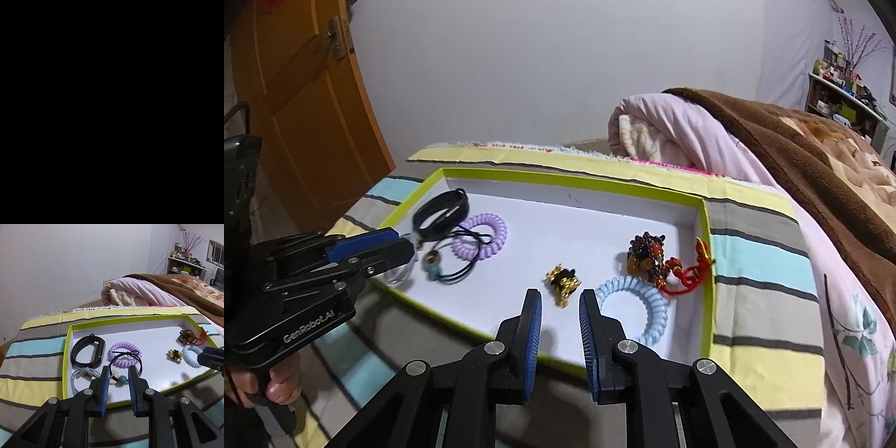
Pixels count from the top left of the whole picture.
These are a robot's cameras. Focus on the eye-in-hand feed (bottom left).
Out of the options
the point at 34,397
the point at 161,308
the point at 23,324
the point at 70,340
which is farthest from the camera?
the point at 23,324

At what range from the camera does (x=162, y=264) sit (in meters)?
1.709

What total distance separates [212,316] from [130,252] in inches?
49.74

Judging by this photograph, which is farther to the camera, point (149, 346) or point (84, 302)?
point (84, 302)

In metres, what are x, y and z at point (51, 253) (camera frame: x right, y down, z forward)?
(-0.533, -0.711, 0.729)

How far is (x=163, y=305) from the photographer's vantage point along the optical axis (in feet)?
1.472

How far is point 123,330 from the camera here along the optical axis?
0.243 meters

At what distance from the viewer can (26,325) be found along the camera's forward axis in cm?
27.5

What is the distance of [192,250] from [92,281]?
2194 mm

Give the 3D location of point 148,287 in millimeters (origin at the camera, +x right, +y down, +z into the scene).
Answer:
(165, -225, 493)

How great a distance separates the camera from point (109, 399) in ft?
0.463

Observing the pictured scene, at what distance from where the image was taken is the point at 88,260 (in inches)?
38.61

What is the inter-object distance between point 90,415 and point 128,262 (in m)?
1.585

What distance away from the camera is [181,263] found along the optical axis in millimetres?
1714

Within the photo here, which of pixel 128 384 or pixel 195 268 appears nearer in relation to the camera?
pixel 128 384

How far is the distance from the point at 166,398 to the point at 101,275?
132.9cm

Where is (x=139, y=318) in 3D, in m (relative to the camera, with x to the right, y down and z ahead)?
(0.058, -0.036, 0.237)

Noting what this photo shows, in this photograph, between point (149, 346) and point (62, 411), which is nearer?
point (62, 411)

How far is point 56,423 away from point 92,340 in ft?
0.552

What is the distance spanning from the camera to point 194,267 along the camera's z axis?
1505mm

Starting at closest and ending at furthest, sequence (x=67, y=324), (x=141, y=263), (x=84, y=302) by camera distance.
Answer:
(x=67, y=324) < (x=84, y=302) < (x=141, y=263)

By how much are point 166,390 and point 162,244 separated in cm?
220.4

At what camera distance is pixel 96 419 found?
0.397 feet
